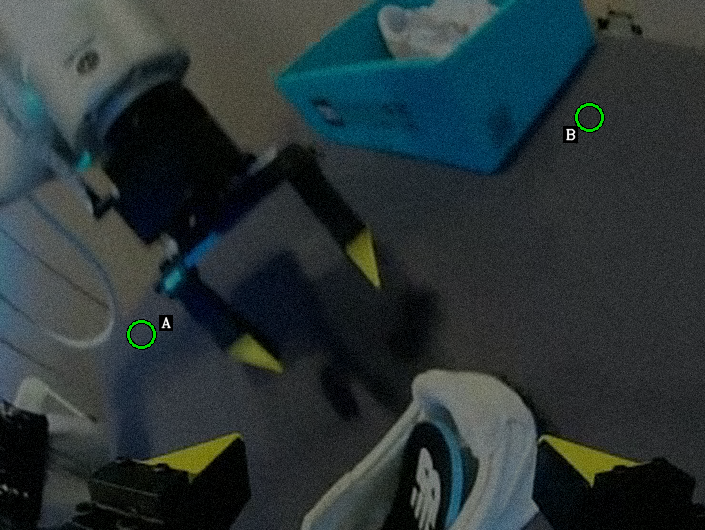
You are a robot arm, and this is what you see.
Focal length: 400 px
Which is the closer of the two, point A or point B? Point B
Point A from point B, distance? Roughly 0.784 m
